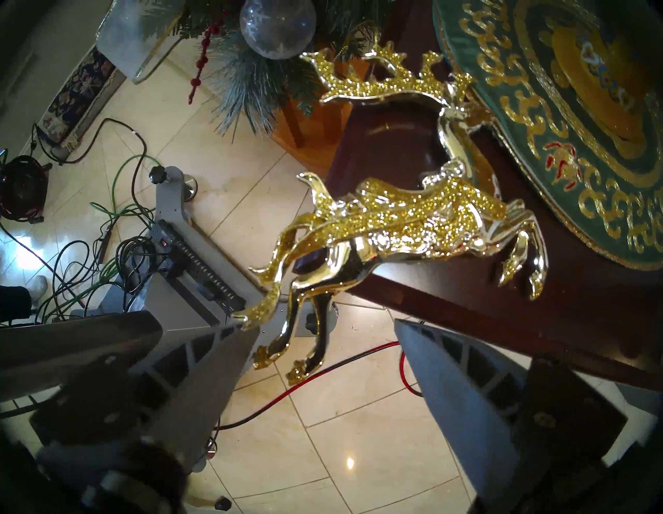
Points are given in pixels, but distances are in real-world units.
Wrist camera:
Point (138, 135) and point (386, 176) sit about 1.23 m from each other.
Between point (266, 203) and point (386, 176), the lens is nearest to point (386, 176).
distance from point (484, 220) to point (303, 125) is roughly 0.65 m
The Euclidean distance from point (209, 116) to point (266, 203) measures 0.43 m.
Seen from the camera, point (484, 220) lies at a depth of 0.09 m.
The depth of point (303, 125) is 0.64 m.
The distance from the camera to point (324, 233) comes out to 0.09 m.
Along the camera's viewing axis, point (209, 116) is 0.89 m out.
